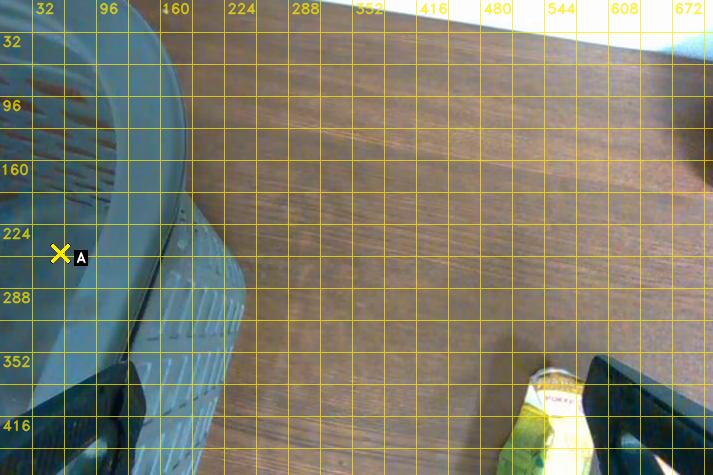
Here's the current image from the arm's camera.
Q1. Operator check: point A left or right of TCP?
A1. left

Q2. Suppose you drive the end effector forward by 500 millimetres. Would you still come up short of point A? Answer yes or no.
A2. no

